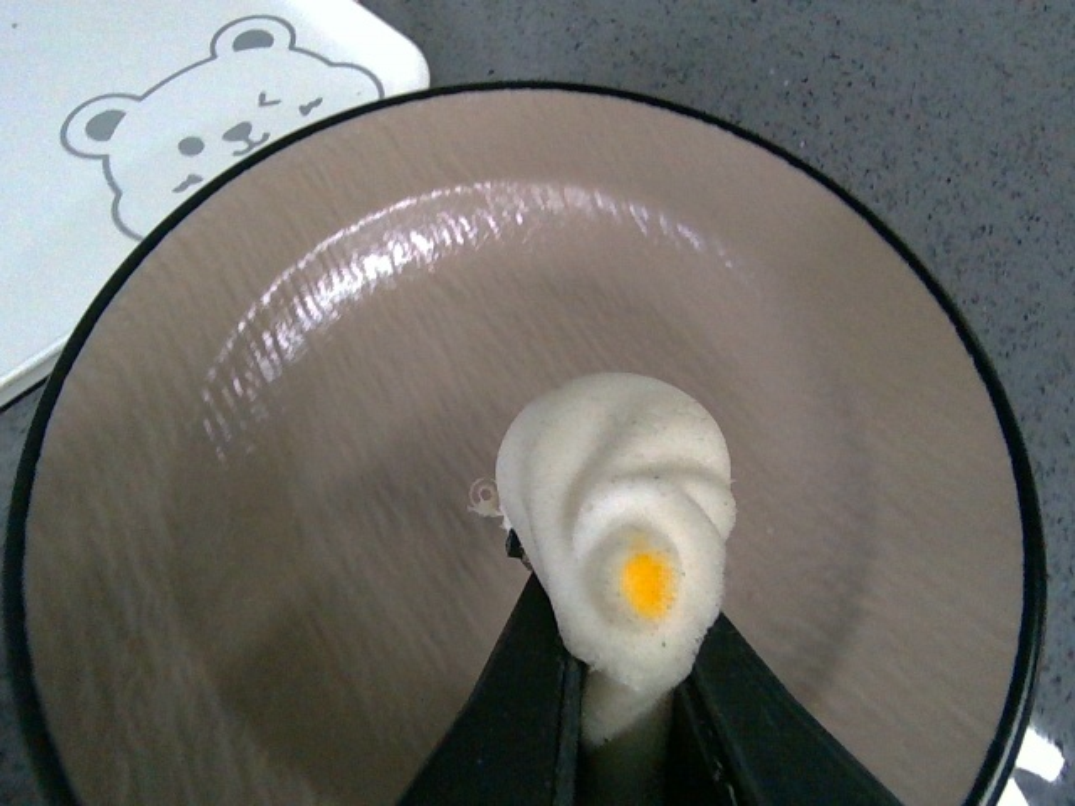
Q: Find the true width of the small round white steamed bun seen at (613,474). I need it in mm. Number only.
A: 25
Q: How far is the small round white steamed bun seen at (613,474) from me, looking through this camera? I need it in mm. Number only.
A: 75
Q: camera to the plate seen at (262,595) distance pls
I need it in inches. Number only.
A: 5.8
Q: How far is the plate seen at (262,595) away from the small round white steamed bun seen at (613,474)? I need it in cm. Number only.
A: 10.7
